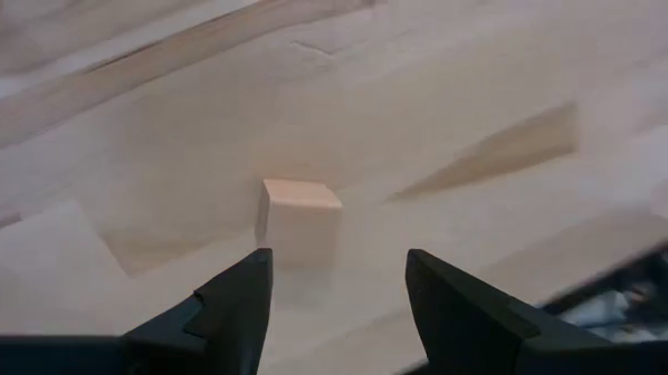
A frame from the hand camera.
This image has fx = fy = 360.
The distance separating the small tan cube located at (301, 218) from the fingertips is 4cm.
